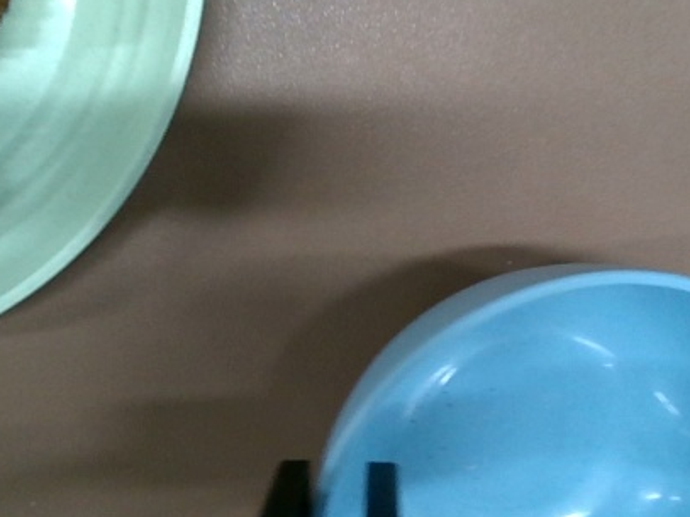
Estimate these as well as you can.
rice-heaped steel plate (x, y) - not in the image
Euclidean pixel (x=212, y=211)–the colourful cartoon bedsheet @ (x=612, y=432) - colourful cartoon bedsheet not found
pixel of the green plate - (x=105, y=95)
distance from pixel (x=439, y=173) to pixel (x=546, y=465) - 9 centimeters
viewer distance to the blue bowl @ (x=595, y=450) - 19 centimeters
